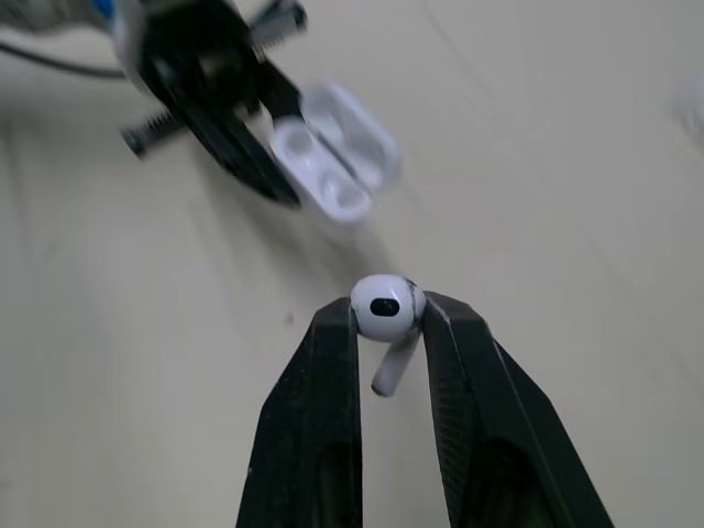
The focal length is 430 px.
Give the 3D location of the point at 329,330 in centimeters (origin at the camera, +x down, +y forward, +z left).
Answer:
(1.2, 7.9, 0.5)

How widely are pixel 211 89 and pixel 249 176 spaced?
53 mm

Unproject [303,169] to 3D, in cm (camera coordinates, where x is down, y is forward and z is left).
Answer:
(-4.2, 18.5, 2.2)

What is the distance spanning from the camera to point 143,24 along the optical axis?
19.1 centimetres

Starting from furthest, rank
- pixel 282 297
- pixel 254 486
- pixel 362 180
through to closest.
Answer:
pixel 282 297 → pixel 362 180 → pixel 254 486

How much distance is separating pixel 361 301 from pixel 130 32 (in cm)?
18.3

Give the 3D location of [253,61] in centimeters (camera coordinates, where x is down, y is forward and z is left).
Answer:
(-10.5, 21.8, 5.1)

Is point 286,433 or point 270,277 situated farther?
point 270,277

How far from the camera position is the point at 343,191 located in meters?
0.184

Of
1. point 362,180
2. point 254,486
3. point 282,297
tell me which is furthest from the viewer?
point 282,297

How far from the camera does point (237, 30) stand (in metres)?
0.209

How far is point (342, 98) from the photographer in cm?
19.2

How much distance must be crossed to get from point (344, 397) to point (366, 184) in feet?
0.435

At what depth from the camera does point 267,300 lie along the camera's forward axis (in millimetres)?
270

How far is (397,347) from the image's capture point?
10.3 centimetres

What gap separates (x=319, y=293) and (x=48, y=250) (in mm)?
173

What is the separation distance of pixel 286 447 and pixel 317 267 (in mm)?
222

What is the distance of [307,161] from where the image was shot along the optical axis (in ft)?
0.617

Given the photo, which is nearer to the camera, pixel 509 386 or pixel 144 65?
pixel 509 386

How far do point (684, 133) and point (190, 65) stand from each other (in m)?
0.384

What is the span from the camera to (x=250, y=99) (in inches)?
8.91

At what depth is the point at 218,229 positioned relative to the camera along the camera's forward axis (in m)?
0.284

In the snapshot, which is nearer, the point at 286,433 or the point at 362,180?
the point at 286,433
